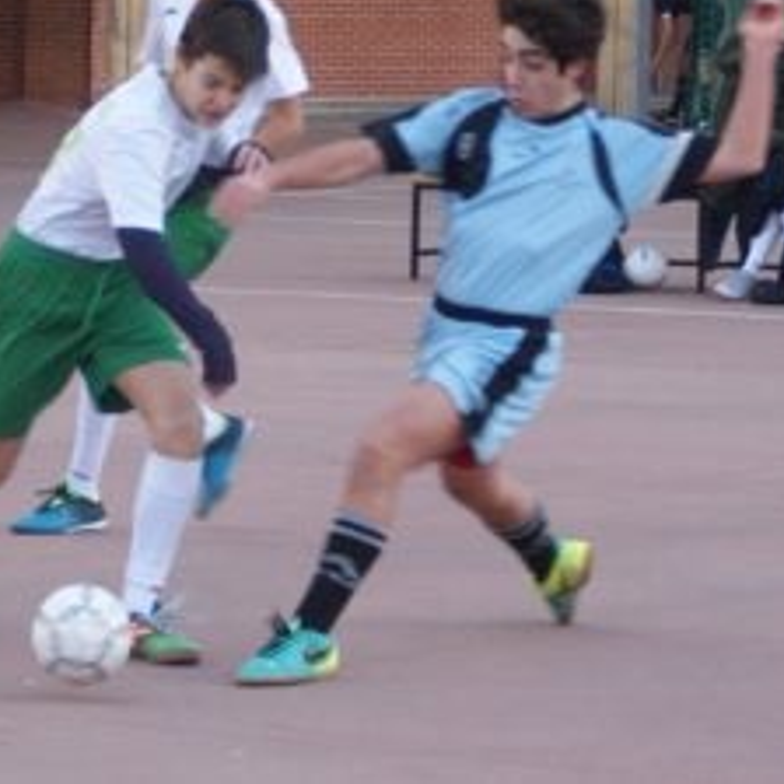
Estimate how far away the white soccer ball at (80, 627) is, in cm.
853.9
